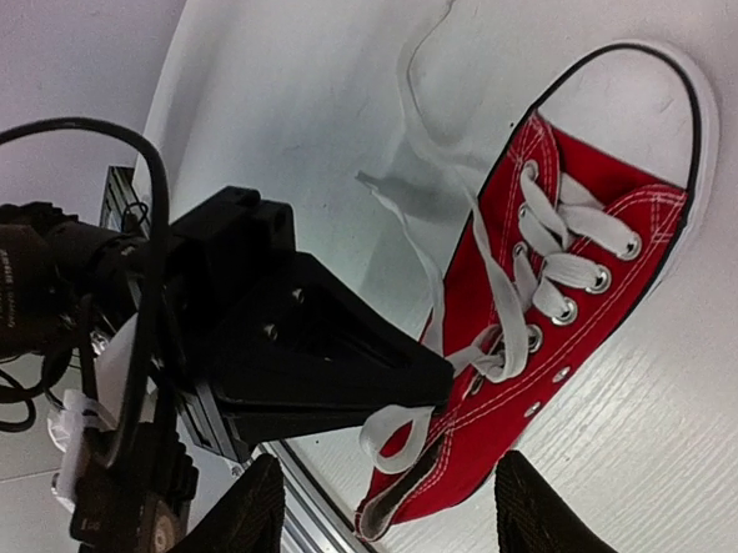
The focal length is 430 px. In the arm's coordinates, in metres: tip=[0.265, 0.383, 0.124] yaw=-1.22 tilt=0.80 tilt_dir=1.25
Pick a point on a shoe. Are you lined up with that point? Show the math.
Shoe: pixel (590, 205)
Where the gripper would land if lowered vertically: (514, 395)
Offset right in the image ≈ 0.023 m
Offset up in the image ≈ 0.069 m
Image right, in the arm's axes = (cos(yaw), sin(yaw)) = (cos(-1.22), sin(-1.22)) = (0.344, -0.939)
Image up, in the arm's axes = (-sin(yaw), cos(yaw)) = (0.939, 0.344)
Move = offset right × image right + offset up × image up = 0.023 × (0.344, -0.939) + 0.069 × (0.939, 0.344) = (0.073, 0.002) m
Target = tip + move = (0.265, 0.383) + (0.073, 0.002) = (0.338, 0.385) m
Length of the move = √(0.073² + 0.002²) = 0.073 m
Lined up (within 0.02 m)? 0.073 ≥ 0.02, so no
